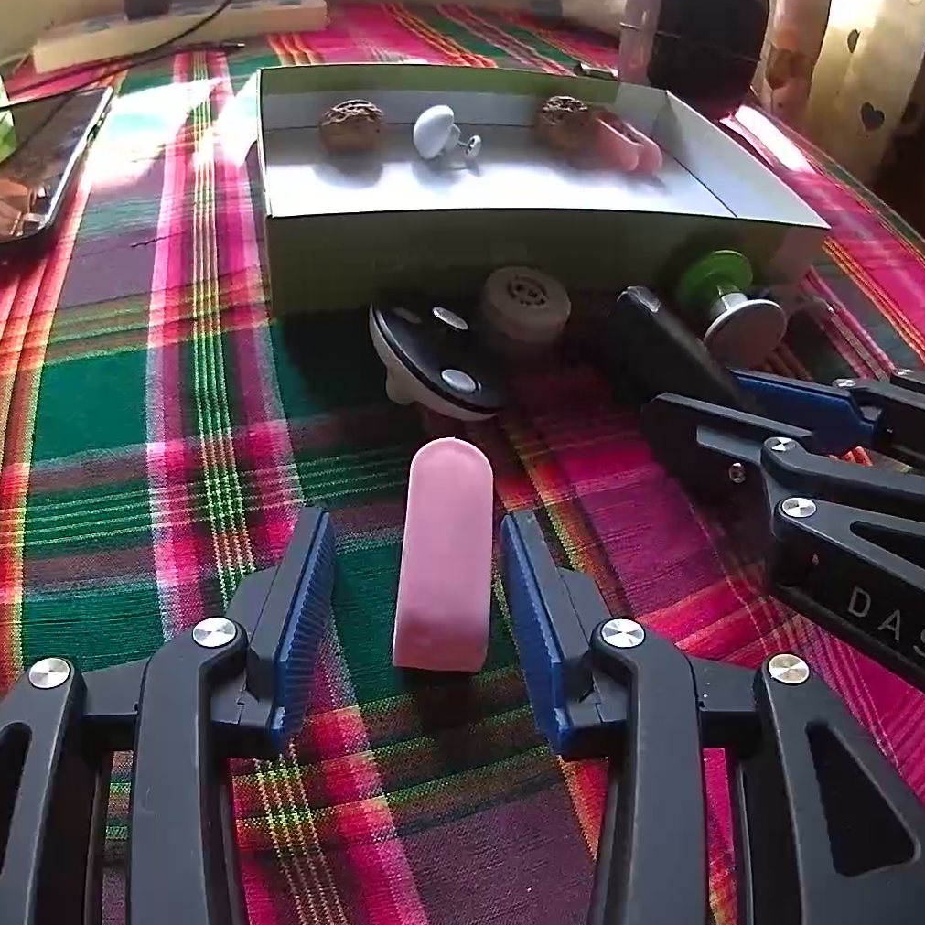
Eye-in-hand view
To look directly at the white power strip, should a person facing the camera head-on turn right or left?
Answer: right
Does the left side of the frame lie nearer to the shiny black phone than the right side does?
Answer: yes
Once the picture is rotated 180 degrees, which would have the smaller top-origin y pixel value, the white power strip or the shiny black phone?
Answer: the shiny black phone
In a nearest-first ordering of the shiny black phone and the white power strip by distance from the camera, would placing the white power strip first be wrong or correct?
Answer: wrong
